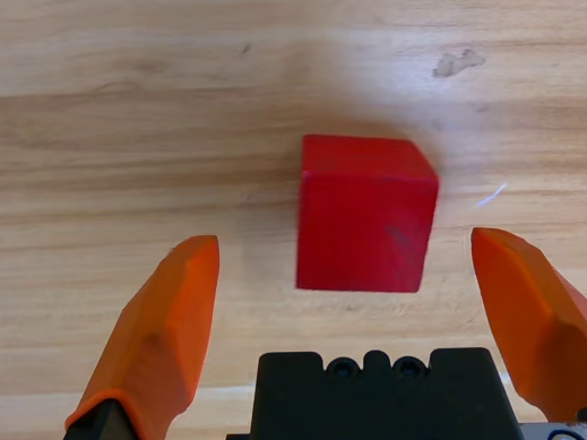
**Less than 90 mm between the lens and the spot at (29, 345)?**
Nope

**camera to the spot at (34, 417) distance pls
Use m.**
0.227 m

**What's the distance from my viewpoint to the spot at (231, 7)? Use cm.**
14.3 cm

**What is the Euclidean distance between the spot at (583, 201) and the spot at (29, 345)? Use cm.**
24.5 cm

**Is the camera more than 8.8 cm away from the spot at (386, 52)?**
Yep

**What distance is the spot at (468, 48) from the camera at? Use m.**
0.146 m

